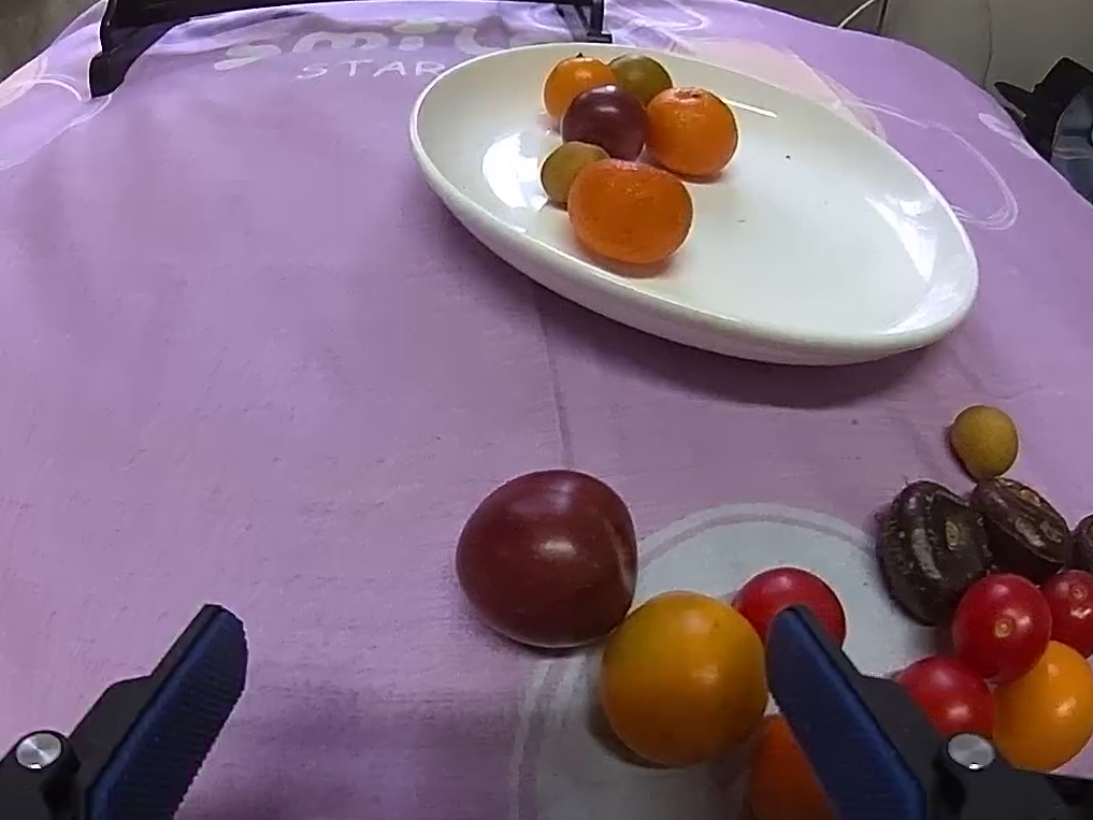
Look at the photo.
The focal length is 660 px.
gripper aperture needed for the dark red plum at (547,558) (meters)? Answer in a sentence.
Width-wise, the dark red plum at (547,558) comes in at 0.040 m.
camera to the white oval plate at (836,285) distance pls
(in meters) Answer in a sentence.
The white oval plate at (836,285) sits 0.247 m from the camera.
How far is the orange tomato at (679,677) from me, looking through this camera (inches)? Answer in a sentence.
The orange tomato at (679,677) appears at a camera distance of 4.8 in.
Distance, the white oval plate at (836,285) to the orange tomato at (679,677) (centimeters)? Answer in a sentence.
The white oval plate at (836,285) and the orange tomato at (679,677) sit about 19.7 cm from each other.
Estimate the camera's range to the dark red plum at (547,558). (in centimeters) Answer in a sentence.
In this image, the depth of the dark red plum at (547,558) is roughly 13.4 cm.
